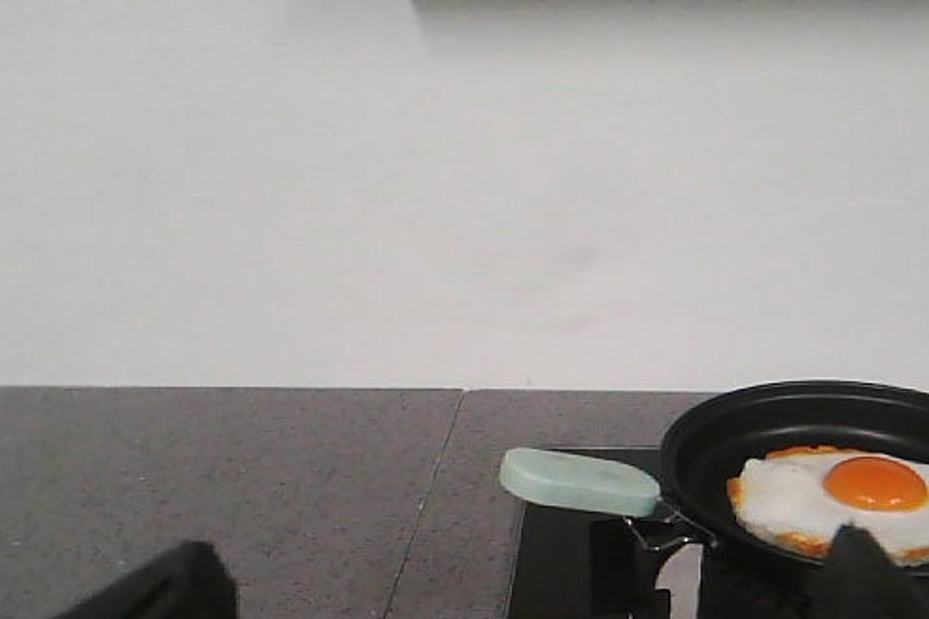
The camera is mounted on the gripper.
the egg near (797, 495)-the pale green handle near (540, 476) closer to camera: the pale green handle
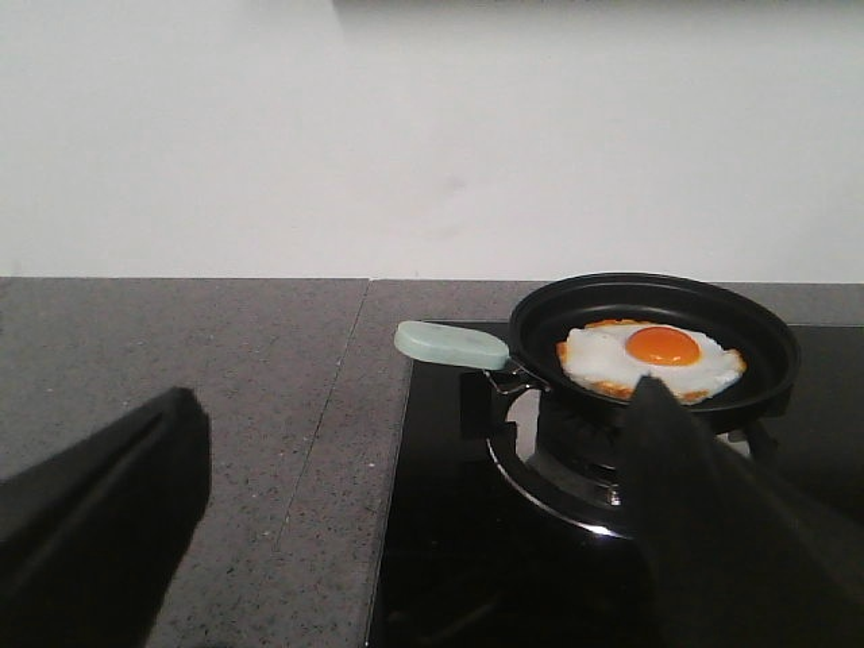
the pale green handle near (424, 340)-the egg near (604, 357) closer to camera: the pale green handle
